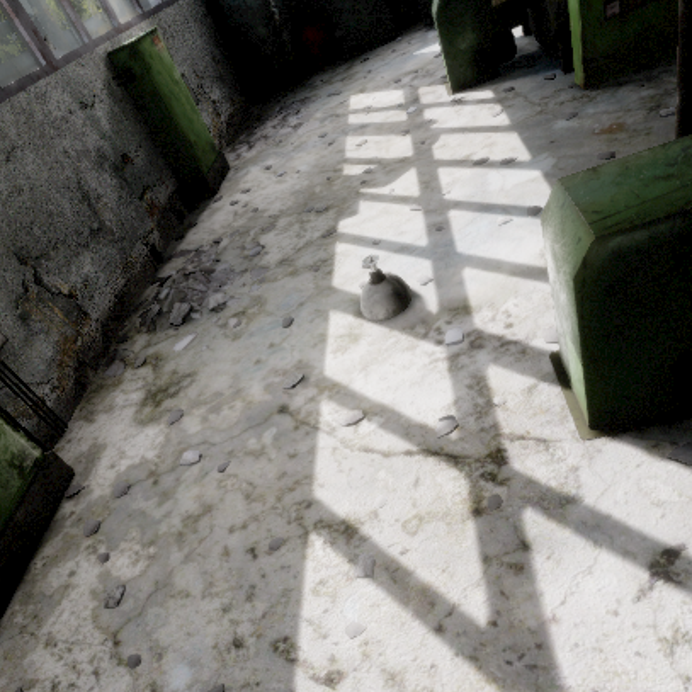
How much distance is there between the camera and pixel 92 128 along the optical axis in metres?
7.98

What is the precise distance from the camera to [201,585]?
3.47 m

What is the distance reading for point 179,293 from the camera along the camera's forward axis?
270 inches

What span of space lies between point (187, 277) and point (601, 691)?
630 centimetres

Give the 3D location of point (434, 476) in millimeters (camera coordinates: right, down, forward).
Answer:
(579, 871, 3481)

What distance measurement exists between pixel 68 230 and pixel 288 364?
11.9 feet

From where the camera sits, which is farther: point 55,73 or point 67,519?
point 55,73

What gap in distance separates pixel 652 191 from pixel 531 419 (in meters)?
1.52

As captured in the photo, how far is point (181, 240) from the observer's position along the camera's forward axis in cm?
899

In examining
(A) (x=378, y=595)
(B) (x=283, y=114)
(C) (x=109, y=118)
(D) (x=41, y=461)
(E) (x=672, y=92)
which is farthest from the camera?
(B) (x=283, y=114)

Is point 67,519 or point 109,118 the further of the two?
point 109,118

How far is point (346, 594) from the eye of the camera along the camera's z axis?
304 cm

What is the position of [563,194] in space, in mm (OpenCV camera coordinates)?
(1165, -789, 3013)

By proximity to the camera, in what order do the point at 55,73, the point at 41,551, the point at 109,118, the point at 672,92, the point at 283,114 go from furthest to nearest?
the point at 283,114 > the point at 109,118 > the point at 55,73 > the point at 672,92 > the point at 41,551

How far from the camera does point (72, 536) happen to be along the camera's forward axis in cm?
434

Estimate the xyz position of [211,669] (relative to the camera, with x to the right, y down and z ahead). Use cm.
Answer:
(-78, 188, 297)

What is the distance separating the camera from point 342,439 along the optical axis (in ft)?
13.3

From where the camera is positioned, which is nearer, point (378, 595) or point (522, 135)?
point (378, 595)

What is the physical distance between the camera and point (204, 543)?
12.3 feet

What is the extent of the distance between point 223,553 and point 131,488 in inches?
53.5

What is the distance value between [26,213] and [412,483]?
5346 mm

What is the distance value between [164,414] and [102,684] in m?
2.54

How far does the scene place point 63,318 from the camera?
6247 mm
